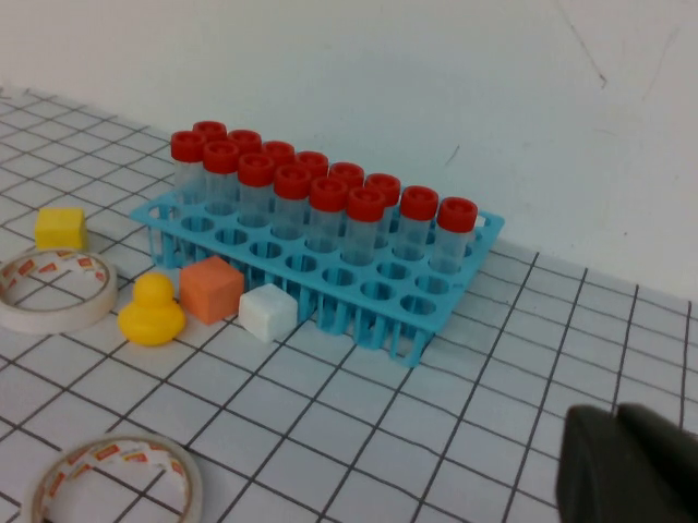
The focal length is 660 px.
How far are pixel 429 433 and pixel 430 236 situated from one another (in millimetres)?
157

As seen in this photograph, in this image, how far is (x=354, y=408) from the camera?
1.425 feet

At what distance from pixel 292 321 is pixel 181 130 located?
368 millimetres

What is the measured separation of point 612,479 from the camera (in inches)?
3.35

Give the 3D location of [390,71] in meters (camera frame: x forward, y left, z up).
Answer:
(0.607, -0.046, 0.184)

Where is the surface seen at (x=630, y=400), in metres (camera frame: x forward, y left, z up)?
(0.475, -0.207, -0.093)

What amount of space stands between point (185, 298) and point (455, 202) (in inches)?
8.20

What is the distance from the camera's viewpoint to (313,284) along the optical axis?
1.526ft

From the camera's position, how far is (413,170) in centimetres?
64.3

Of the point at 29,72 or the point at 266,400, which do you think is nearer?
the point at 266,400

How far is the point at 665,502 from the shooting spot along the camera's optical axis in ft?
0.262

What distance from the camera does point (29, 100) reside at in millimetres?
767

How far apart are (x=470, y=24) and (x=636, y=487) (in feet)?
1.754

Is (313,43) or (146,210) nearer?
(146,210)

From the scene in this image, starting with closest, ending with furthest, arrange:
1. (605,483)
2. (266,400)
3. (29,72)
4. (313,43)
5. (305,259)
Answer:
(605,483), (266,400), (305,259), (313,43), (29,72)

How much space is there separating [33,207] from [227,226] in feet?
0.657

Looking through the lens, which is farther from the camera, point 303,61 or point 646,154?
point 303,61

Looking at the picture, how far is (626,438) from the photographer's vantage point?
97 mm

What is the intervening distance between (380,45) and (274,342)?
0.978 feet

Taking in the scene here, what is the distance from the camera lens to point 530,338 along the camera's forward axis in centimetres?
51.7

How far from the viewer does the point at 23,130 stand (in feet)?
2.312

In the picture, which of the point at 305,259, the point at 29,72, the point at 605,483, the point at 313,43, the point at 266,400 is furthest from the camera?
the point at 29,72

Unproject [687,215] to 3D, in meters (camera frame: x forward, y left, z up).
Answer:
(0.554, -0.289, 0.046)
